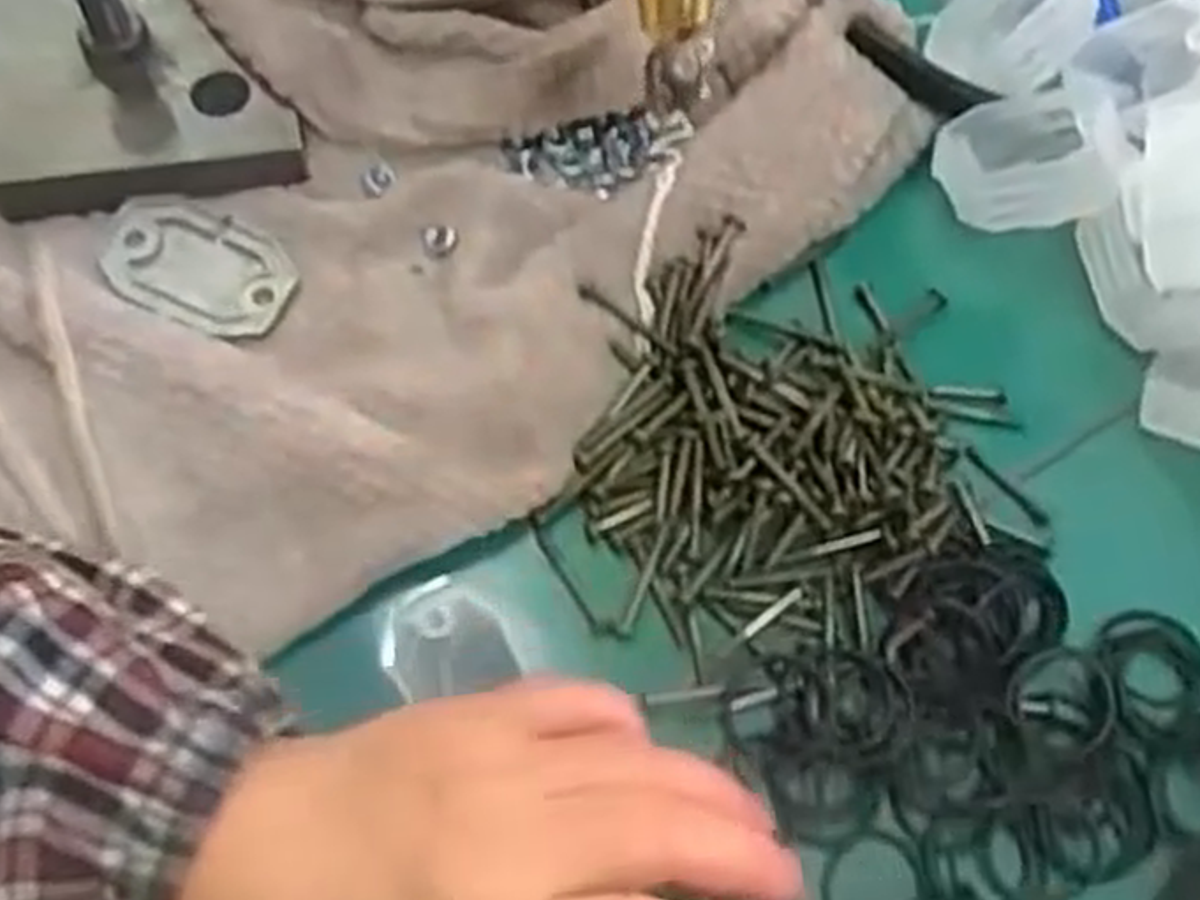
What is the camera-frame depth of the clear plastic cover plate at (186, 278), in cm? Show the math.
Opposite edges: (110, 231), (289, 302)
Real size across the view ≈ 5.7 cm
Size in the image = √((289 − 110)² + (302 − 231)²) = 193 px
Focal length ≈ 1390 px
Depth = focal length × real size / size in the image = 1390 × 5.7 / 193 = 41.1 cm
